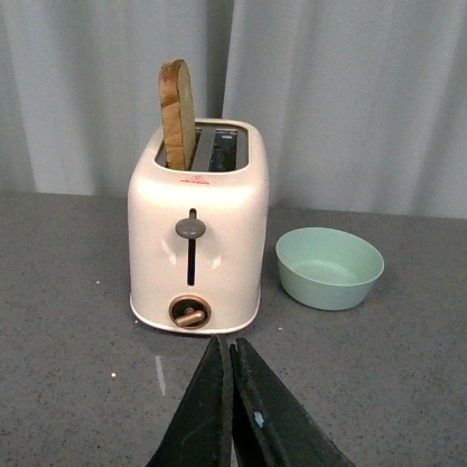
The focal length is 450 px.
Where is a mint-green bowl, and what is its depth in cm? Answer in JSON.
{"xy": [332, 268], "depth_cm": 56.0}
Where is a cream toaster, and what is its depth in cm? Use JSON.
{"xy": [197, 221], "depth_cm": 35.3}
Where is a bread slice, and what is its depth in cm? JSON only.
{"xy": [175, 78], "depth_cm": 39.3}
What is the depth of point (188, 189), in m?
0.364
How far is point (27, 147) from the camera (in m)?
0.708
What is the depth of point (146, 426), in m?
0.360
